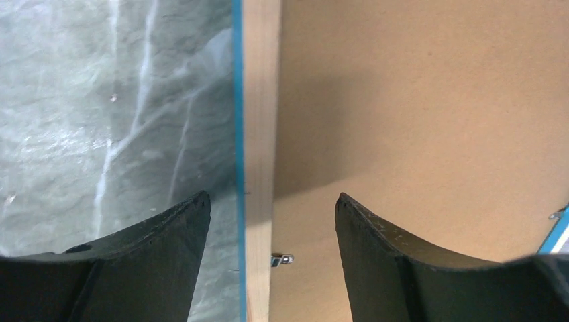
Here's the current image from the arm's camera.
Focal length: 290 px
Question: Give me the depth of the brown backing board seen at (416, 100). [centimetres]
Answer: 16.2 centimetres

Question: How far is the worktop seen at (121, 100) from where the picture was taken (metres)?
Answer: 0.118 metres

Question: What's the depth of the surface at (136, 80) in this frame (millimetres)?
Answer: 116 millimetres

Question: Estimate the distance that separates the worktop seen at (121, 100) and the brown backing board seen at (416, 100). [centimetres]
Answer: 14.8 centimetres

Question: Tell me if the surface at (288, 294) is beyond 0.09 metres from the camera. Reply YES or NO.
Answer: YES

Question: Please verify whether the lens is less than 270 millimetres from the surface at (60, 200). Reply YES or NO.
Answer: YES

